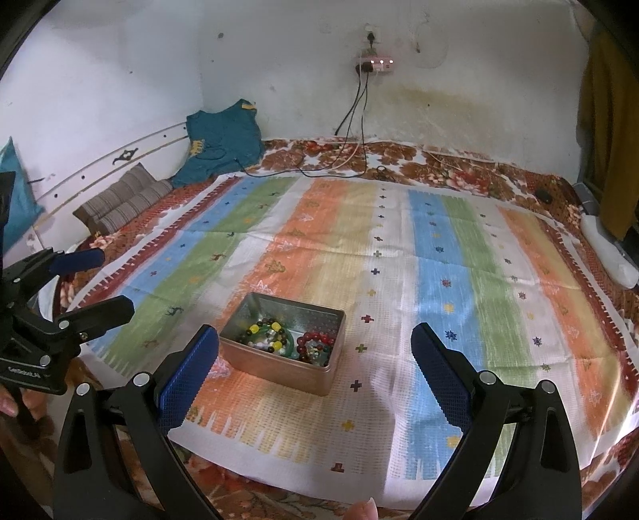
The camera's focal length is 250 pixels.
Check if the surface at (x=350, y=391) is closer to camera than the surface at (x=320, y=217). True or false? true
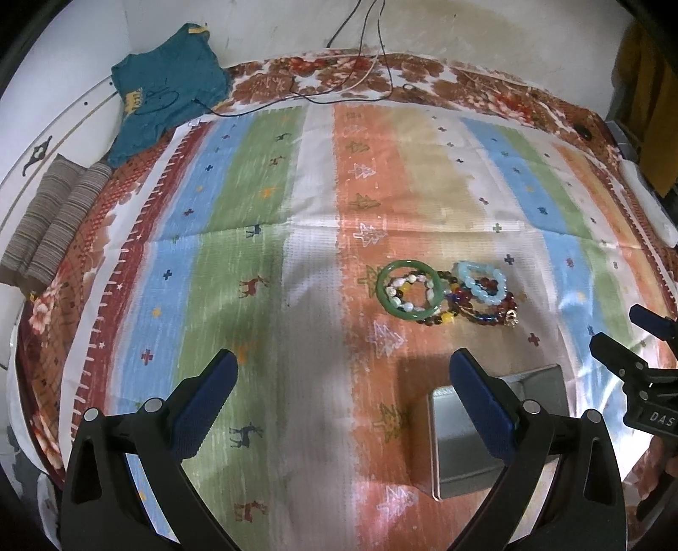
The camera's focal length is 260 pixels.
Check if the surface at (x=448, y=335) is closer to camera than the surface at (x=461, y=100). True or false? true
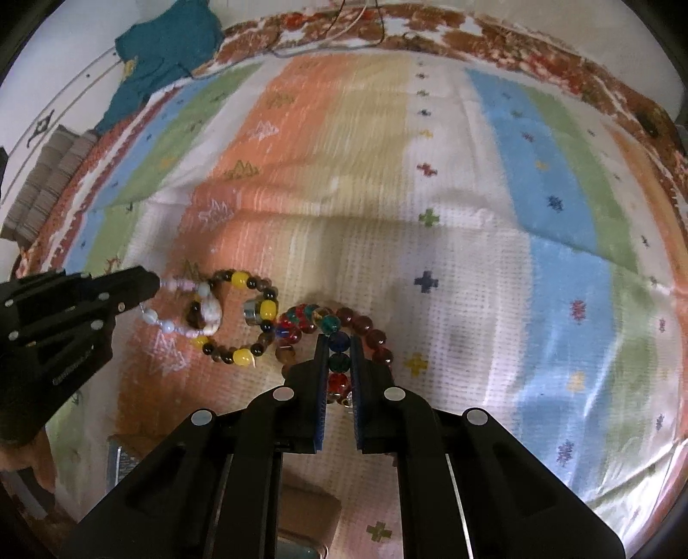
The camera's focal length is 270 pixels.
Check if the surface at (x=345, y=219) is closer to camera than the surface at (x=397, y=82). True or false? true
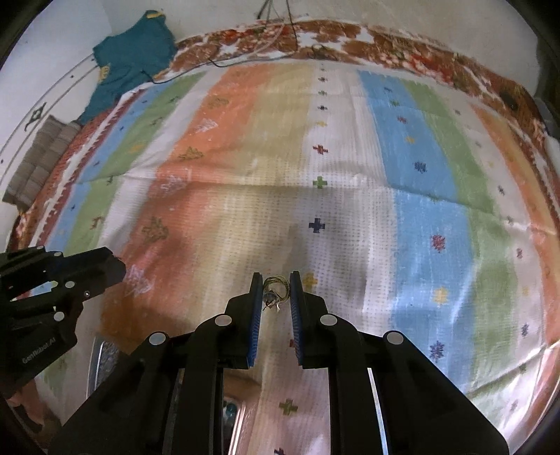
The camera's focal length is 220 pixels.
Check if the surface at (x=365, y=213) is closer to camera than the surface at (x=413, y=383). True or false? false
